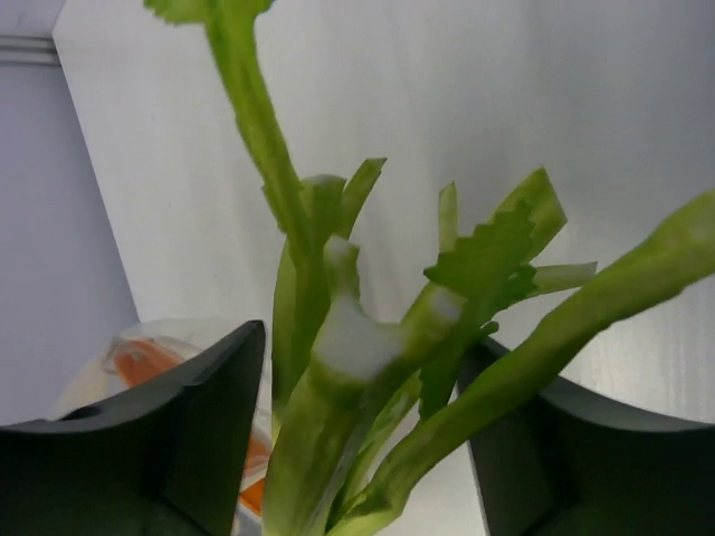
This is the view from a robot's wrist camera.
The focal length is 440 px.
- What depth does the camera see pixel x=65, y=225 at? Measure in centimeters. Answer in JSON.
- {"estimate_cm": 67}
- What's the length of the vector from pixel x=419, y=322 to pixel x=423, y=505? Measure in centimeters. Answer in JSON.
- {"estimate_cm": 26}
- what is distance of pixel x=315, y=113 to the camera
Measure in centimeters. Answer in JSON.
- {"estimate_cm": 28}
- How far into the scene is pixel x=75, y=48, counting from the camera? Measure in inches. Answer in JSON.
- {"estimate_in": 22}
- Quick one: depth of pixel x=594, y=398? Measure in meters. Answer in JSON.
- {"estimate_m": 0.08}
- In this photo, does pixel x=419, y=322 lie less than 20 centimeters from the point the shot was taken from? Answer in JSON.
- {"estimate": true}
